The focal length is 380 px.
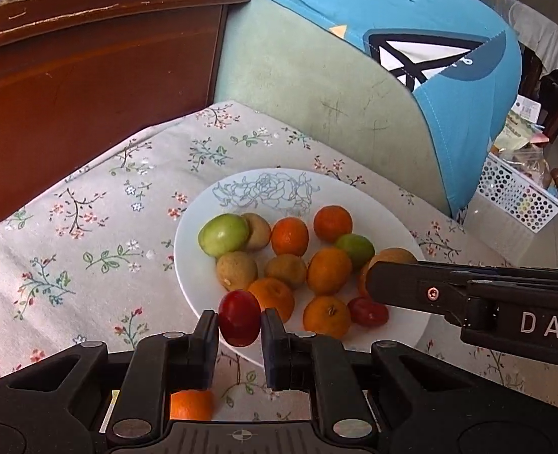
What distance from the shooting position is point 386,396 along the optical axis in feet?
0.27

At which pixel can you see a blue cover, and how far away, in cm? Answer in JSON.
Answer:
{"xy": [420, 46], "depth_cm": 30.7}

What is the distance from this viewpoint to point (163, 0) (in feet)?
0.88

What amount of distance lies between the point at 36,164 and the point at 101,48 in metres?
0.11

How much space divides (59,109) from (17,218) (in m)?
0.10

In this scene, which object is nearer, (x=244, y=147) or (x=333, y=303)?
(x=333, y=303)

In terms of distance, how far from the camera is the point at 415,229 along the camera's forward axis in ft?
1.15

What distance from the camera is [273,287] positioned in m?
0.23

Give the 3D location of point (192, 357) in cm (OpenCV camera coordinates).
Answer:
(-2.4, 3.7, 10.1)

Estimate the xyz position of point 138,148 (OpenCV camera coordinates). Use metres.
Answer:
(-0.135, -0.076, 0.342)

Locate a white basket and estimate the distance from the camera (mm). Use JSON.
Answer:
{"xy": [520, 192], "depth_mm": 1059}

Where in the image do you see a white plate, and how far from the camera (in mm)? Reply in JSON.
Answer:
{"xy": [192, 263], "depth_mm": 254}

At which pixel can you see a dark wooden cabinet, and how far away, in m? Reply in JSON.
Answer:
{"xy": [16, 91], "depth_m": 0.212}

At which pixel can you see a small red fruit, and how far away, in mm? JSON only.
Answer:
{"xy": [239, 317], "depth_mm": 143}

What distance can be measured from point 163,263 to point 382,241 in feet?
0.60

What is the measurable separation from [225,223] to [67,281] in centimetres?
11.9

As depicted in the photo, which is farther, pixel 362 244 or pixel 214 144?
pixel 214 144

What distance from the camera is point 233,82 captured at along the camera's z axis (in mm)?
436

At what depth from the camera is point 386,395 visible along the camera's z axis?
82 millimetres

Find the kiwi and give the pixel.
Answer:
[394,255]

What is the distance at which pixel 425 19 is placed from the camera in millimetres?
292

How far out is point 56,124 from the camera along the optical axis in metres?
0.26

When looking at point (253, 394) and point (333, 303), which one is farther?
point (333, 303)
